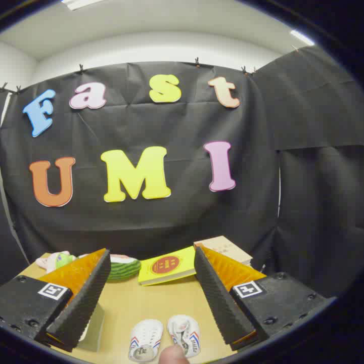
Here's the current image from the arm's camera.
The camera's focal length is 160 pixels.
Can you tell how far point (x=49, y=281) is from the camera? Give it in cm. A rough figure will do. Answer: 6
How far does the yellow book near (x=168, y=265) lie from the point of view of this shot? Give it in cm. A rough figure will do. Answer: 59
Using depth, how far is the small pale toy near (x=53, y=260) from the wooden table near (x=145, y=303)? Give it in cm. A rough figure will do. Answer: 49
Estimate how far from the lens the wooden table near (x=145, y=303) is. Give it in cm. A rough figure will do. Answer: 43
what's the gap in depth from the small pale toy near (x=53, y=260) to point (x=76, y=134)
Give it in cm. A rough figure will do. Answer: 23
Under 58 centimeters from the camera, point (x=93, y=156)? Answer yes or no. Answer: no
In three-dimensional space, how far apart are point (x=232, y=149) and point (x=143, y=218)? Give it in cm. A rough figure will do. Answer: 67
